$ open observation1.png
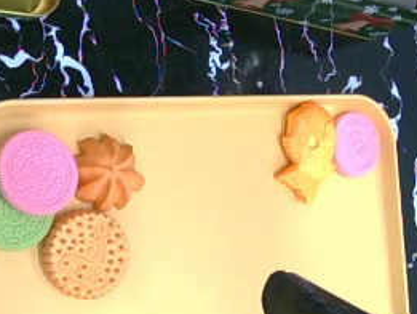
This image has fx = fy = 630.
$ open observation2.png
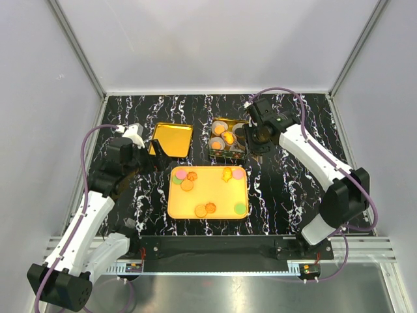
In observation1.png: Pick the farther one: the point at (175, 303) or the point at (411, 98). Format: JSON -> {"value": "point at (411, 98)"}
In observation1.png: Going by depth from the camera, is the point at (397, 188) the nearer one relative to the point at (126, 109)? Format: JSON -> {"value": false}
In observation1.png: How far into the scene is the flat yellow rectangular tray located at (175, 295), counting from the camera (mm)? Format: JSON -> {"value_mm": 366}
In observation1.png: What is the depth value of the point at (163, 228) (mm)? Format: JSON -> {"value_mm": 366}
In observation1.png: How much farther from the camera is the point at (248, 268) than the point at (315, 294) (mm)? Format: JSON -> {"value_mm": 271}
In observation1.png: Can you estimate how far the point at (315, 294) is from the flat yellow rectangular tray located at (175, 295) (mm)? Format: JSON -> {"value_mm": 248}
